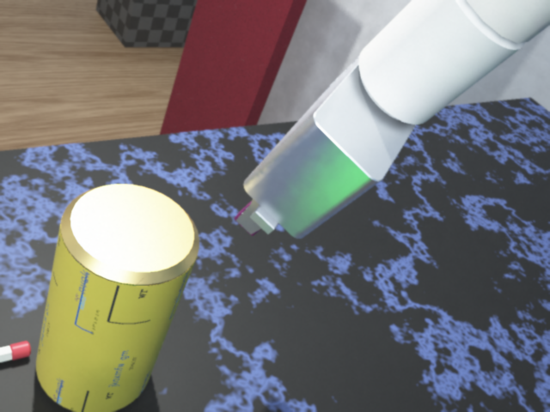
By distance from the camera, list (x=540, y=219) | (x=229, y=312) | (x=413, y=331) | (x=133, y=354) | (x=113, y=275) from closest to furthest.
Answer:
(x=113, y=275) < (x=133, y=354) < (x=229, y=312) < (x=413, y=331) < (x=540, y=219)

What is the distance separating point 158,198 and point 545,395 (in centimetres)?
35.9

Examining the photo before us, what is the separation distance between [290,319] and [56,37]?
2011mm

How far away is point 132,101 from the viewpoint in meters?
2.029

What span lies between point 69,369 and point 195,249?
9.4cm

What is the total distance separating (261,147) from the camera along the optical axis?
0.598m

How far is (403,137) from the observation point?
0.249m

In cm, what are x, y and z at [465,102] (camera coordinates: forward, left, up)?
(224.1, -70.9, 38.5)

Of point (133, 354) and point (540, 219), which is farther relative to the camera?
point (540, 219)

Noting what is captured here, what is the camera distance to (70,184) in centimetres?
46.6

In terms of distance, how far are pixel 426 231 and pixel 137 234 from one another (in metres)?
0.374

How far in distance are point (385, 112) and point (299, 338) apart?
22.8cm

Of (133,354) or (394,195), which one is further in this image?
(394,195)

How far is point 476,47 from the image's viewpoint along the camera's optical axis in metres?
0.215

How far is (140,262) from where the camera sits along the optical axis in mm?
271

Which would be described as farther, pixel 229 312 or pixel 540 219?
pixel 540 219

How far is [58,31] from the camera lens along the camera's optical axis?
219.1 cm

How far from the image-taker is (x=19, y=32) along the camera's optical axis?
6.886 feet

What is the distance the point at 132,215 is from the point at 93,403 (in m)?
0.114

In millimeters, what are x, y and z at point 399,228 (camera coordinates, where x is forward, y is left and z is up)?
(577, -119, -22)

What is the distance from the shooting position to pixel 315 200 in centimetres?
24.6

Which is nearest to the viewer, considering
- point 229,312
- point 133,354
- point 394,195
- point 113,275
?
point 113,275

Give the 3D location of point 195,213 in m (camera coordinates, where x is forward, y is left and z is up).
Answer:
(0.493, 0.065, -0.006)
